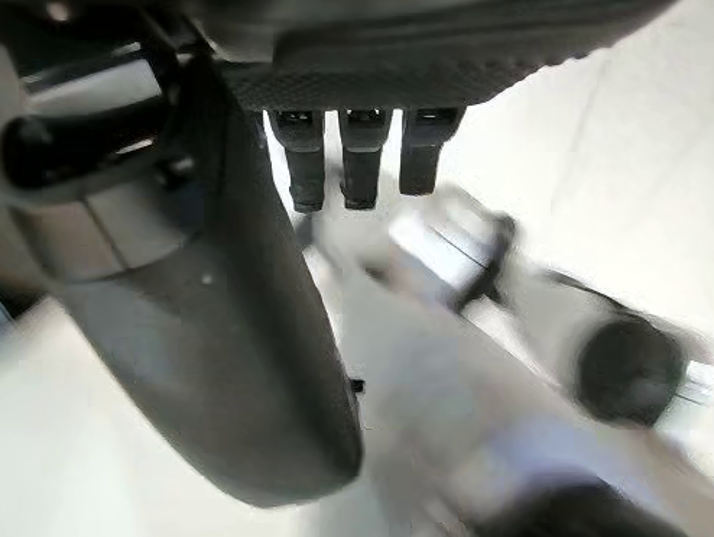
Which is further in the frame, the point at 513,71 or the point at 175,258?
the point at 513,71

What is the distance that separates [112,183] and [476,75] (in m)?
0.06

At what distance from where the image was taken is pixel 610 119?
2.514 feet

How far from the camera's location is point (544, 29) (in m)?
0.07

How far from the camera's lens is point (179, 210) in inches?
2.08

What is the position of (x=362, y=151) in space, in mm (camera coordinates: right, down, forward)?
(1, -38, 144)

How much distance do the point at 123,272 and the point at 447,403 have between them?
0.461 feet

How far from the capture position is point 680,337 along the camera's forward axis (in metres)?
0.29

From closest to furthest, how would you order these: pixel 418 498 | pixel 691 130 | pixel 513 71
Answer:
1. pixel 513 71
2. pixel 418 498
3. pixel 691 130

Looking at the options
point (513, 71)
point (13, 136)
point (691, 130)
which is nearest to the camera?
point (13, 136)

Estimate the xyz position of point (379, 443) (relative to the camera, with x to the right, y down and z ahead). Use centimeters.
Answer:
(0.8, 6.9, 17.2)

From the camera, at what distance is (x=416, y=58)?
69mm

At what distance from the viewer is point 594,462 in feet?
0.43

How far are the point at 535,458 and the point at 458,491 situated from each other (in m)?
0.02

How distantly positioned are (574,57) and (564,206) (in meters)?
0.83

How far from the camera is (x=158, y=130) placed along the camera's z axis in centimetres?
5.3

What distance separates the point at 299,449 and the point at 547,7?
8.0cm

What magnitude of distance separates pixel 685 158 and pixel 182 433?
3.133 feet

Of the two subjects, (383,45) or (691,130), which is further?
(691,130)

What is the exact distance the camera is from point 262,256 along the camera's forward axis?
0.06 metres

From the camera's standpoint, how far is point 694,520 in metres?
0.19

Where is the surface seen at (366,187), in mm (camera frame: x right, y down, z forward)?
(3, -31, 167)

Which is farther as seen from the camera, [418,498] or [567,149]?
[567,149]
